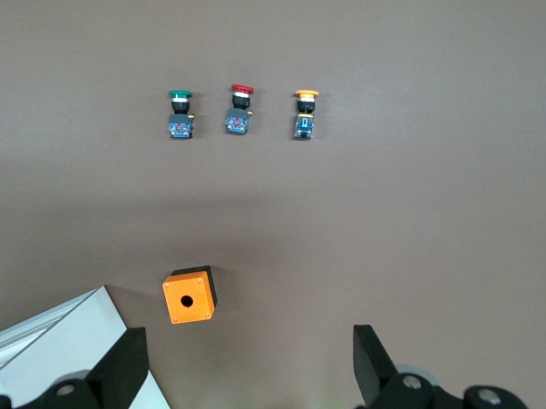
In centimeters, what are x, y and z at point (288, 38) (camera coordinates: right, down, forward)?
(2.7, -27.8, 58.5)

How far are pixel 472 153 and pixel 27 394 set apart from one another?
2.455 feet

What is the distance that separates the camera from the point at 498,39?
1.878ft

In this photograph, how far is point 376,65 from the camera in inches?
23.13

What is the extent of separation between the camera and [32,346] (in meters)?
0.46

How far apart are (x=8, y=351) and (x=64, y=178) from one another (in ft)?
0.97

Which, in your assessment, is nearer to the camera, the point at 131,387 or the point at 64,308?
the point at 131,387

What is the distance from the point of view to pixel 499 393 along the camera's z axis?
0.10 metres

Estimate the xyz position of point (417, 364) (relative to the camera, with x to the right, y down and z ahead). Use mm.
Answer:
(282, 311, 677)

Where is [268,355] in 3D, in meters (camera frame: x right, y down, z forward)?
(-0.010, 0.296, 0.686)

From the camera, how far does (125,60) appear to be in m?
0.60

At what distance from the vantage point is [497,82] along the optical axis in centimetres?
58.4

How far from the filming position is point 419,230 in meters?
0.63

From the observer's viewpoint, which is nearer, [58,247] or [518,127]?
[518,127]

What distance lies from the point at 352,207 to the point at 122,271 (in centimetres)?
44.7

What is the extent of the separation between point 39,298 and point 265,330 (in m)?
0.45

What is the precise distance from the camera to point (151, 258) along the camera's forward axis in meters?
0.66

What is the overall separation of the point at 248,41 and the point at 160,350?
602 mm

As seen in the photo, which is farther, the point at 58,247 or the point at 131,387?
the point at 58,247

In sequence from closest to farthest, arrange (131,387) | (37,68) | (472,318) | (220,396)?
(131,387)
(37,68)
(472,318)
(220,396)

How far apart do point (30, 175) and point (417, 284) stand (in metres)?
0.74

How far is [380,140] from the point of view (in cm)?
60.8

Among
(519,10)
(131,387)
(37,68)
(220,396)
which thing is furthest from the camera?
(220,396)
